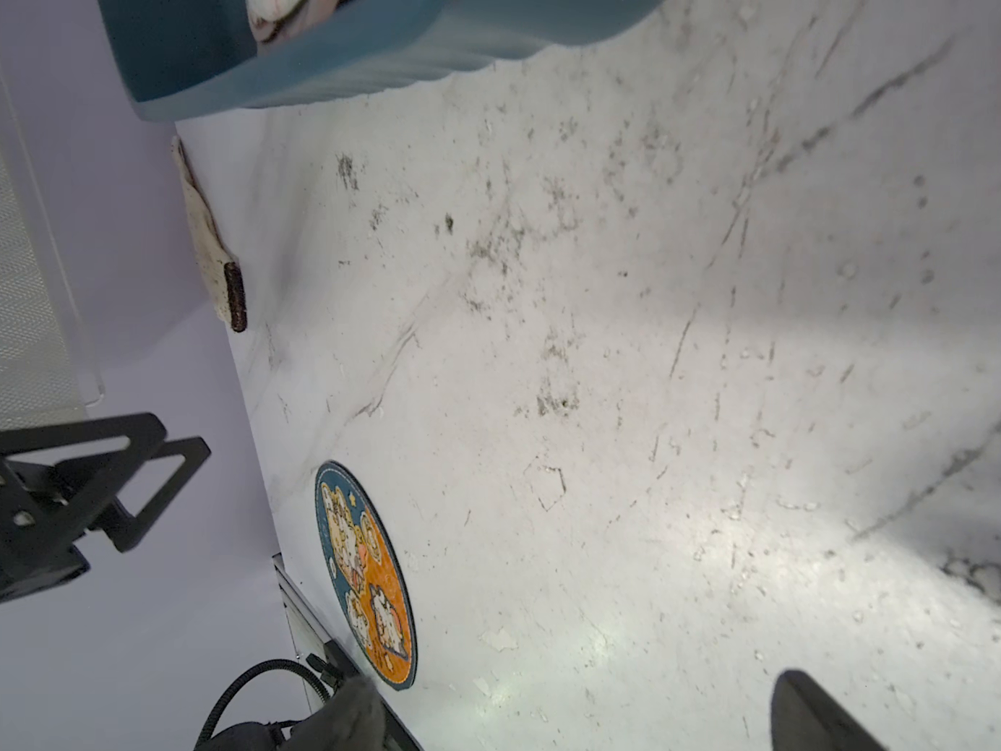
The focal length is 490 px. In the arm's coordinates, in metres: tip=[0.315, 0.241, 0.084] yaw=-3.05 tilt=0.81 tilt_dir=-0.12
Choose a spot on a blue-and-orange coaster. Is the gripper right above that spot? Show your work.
Blue-and-orange coaster: pixel (361, 558)
Going straight down, the gripper lands at: (747, 561)
Offset right in the picture ≈ -0.305 m
Offset up in the picture ≈ -0.133 m
Picture right, in the arm's axes = (cos(yaw), sin(yaw)) = (cos(-3.05), sin(-3.05)) = (-0.996, -0.091)
Picture up, in the arm's axes = (-sin(yaw), cos(yaw)) = (0.091, -0.996)
Move = offset right * picture right + offset up * picture up = -0.305 * (-0.996, -0.091) + (-0.133) * (0.091, -0.996) = (0.292, 0.160) m
New position = tip + move = (0.315, 0.241) + (0.292, 0.160) = (0.607, 0.401) m
Length of the move = sqrt(0.292^2 + 0.160^2) = 0.333 m
Lined up (within 0.02 m)? 0.333 >= 0.02, so no
